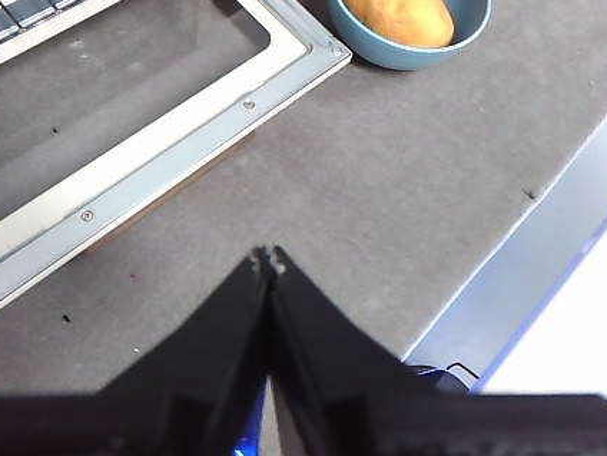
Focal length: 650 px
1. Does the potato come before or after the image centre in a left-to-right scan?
after
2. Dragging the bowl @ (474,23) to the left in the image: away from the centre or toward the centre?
toward the centre
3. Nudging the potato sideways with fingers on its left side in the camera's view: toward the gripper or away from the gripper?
away from the gripper
